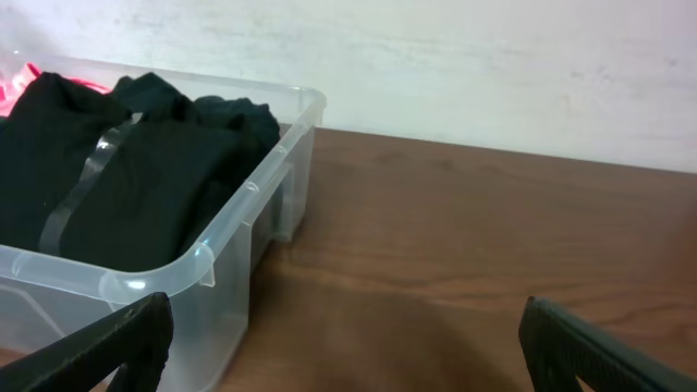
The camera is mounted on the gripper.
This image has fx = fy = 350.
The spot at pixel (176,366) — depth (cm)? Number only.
19.2

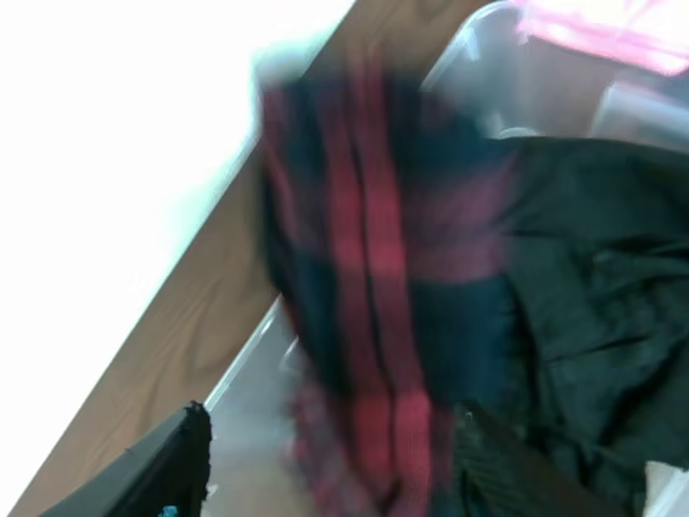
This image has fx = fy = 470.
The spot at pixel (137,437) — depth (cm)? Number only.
48.0

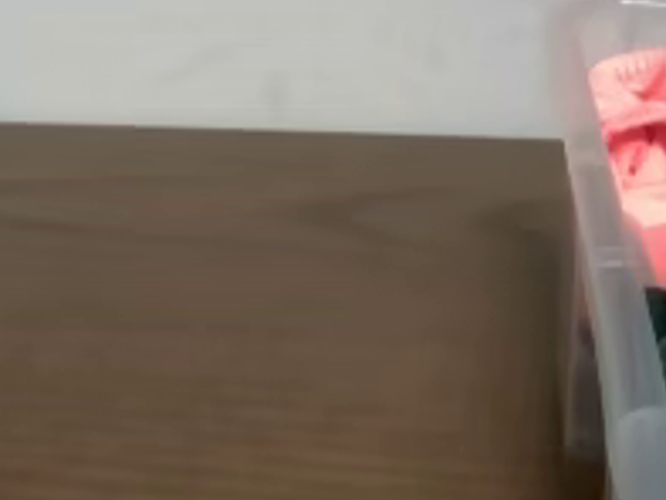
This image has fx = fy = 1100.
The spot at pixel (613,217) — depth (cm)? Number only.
24.3

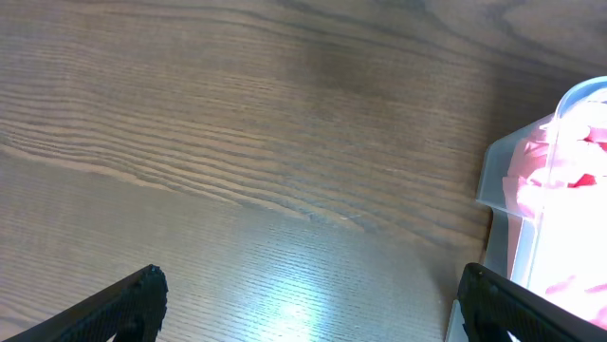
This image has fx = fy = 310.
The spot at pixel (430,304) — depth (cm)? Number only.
31.8

